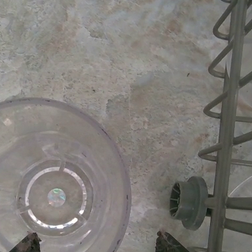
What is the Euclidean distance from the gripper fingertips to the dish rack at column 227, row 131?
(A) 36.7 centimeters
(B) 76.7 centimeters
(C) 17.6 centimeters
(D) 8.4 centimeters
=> D
